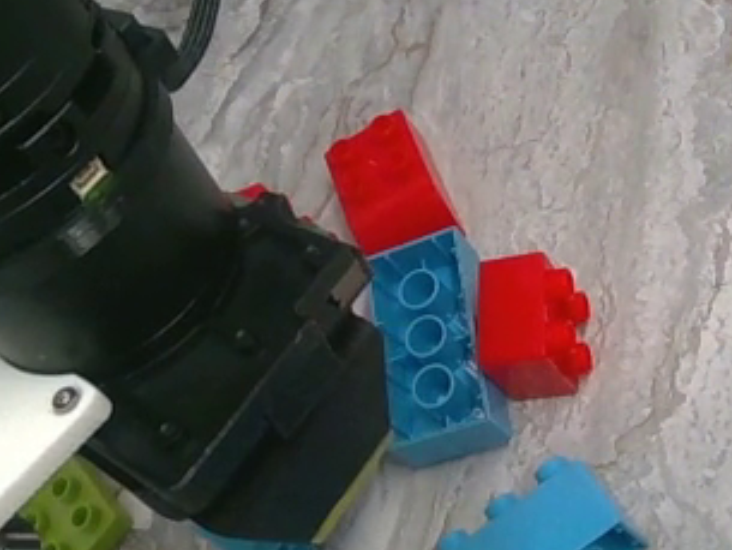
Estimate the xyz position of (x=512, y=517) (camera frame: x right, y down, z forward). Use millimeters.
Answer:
(36, 60, 229)

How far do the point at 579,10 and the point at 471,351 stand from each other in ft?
0.459

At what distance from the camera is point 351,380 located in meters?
0.224

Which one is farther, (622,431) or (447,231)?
(447,231)

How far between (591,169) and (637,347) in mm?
64

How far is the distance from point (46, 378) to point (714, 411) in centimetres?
16.8

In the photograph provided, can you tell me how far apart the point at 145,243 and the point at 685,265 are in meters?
0.163

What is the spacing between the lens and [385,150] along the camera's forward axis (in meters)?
0.317

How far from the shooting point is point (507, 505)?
234 mm

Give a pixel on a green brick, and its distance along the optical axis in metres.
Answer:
(80, 517), 0.321 metres

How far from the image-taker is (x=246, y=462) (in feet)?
0.683

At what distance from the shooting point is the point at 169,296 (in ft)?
0.606

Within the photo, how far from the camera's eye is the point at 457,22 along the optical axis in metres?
0.353

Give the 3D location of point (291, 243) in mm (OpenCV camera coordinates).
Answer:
(-15, -6, 199)

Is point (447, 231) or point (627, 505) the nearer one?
point (627, 505)

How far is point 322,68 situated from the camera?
1.237 feet

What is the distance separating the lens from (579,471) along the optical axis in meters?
0.226

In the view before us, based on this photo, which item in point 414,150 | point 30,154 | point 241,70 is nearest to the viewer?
point 30,154
